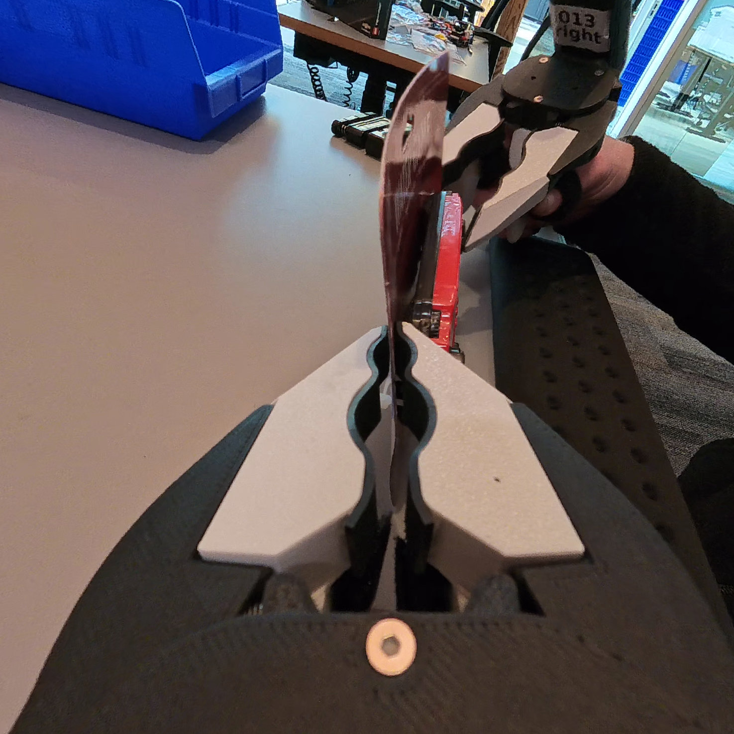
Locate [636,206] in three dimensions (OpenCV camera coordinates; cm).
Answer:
(22.6, -13.3, 31.7)

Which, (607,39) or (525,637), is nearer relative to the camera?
(525,637)

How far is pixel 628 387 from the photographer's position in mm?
249

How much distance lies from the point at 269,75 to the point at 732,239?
1.627 feet

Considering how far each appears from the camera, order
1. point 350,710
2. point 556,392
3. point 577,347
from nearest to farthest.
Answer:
point 350,710, point 556,392, point 577,347

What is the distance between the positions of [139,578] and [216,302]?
8.61 inches

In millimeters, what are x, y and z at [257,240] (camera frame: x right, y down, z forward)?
(-80, -97, 312)

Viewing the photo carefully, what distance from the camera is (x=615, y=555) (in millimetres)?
60

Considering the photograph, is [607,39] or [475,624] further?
[607,39]

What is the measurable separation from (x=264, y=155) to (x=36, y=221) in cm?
21.0

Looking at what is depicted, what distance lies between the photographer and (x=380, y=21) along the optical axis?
1.360 meters

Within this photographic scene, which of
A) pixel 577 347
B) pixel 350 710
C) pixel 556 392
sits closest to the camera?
pixel 350 710

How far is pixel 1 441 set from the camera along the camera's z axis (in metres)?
0.181

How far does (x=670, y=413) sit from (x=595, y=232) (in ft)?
4.731

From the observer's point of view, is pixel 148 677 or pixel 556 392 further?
pixel 556 392

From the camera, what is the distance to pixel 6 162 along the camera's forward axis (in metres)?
0.315

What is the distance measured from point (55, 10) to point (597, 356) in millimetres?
491

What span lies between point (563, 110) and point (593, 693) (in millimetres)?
305

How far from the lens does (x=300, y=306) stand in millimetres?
272

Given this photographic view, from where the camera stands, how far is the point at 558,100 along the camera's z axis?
0.827ft

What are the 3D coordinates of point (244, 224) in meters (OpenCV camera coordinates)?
(-0.093, -0.112, 0.323)

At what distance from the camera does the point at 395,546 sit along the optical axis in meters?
0.178

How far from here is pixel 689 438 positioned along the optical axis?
1339 millimetres
